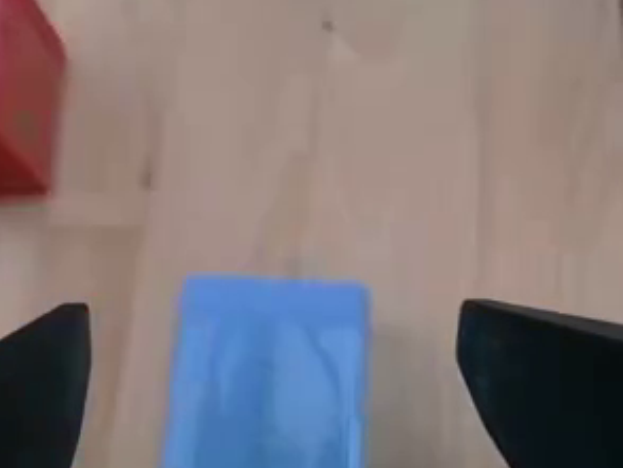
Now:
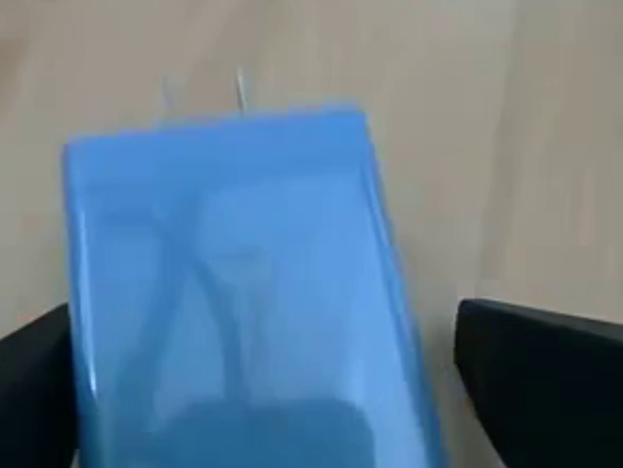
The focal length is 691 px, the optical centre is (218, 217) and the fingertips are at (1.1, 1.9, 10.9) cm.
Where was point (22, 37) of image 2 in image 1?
[139, 222]
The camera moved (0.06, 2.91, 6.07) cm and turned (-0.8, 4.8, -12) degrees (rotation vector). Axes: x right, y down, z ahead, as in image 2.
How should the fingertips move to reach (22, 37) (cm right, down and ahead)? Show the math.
Match in image 1: (139, 222)
Lens distortion: small
Corrected for the turn = (139, 222) rotated by (0.8, -4.8, 12) degrees = (82, 190)
Disparity in y = 190 − 37 = 153 px
Pixels from centre = 190 − 217 = -27 px
Depth = (focal length × move down − pixels from centre × move ahead) / disparity = (691 × 2.91 − (-27) × 6.07) / 153 = (2010.81 − (-163.89)) / 153 = 2174.7 / 153 = 14.2 cm
Right of the camera = (x − centre x) × depth / focal length = (22 − 218) × 14.2 / 691 = -4.0 cm
Down from the camera = (y − centre y) × depth / focal length = (37 − 217) × 14.2 / 691 = -3.7 cm
Offset = (right, down, depth) − fingertips = (-4.0, -3.7, 14.2) − (1.1, 1.9, 10.9) = (-5.1, -5.6, 3.3) cm
Would closing now pinch that exact spot? no
